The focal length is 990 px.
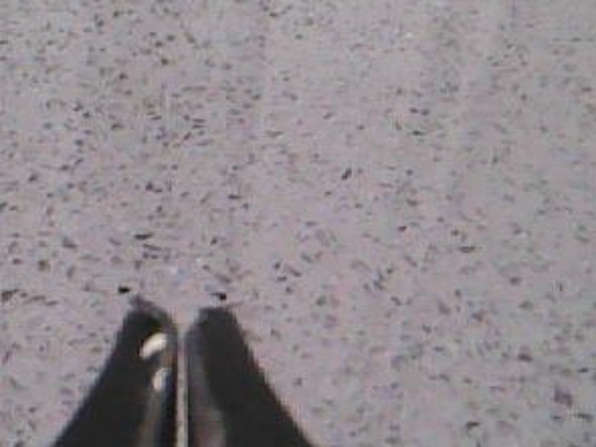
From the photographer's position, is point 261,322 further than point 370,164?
No

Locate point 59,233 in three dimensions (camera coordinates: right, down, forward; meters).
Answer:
(-0.045, 0.002, 0.185)

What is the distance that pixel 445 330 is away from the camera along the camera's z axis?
0.182 meters

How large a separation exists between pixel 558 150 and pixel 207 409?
0.496ft

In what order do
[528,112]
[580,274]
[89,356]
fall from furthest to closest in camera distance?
[528,112] → [580,274] → [89,356]

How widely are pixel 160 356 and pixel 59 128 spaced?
0.383ft

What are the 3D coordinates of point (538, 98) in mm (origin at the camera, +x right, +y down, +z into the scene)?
(56, -30, 239)

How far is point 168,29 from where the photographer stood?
0.788ft

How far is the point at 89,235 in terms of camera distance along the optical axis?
185 millimetres

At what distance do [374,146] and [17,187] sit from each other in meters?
0.077

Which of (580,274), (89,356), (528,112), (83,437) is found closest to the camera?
(83,437)

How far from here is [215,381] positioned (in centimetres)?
9.7

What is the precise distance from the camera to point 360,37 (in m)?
0.248

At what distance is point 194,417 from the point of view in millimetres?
93

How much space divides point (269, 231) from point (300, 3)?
0.286 ft

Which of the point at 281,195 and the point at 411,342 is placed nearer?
the point at 411,342

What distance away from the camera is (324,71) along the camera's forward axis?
235mm

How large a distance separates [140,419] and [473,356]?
0.326 feet

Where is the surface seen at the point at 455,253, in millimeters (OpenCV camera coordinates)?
(30, 5, 196)

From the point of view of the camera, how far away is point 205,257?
0.186 meters

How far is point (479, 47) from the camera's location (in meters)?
0.252

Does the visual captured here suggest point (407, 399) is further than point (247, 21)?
No

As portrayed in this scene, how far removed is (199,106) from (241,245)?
0.143 ft
